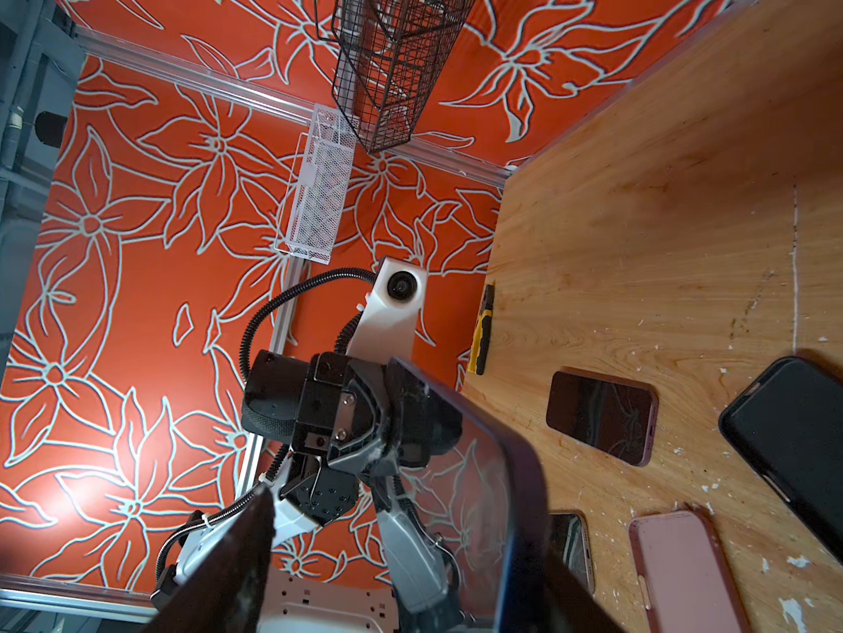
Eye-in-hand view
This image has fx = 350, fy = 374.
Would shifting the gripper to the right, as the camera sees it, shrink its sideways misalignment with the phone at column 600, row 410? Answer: yes
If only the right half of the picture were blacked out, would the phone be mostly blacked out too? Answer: yes
